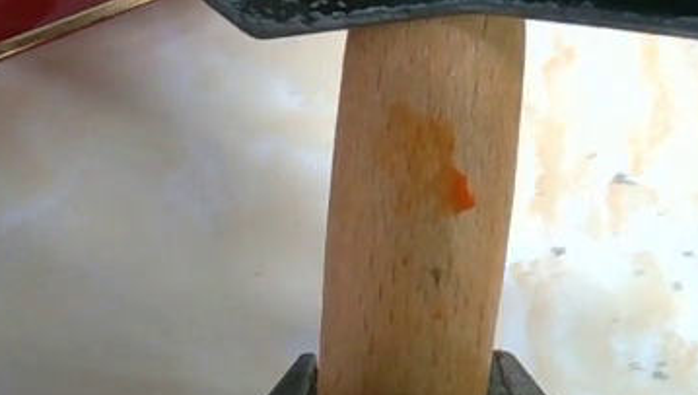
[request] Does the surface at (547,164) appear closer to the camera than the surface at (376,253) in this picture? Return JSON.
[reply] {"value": false}
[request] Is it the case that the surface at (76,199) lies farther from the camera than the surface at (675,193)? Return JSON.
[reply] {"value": false}
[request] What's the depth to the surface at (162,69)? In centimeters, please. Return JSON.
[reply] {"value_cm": 19.0}
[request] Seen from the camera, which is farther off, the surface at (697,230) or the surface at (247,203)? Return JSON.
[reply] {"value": "surface at (697,230)"}
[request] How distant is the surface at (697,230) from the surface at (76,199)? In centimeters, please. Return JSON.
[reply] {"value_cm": 15.9}
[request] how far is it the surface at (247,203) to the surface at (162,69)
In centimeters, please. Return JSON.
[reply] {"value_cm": 3.5}
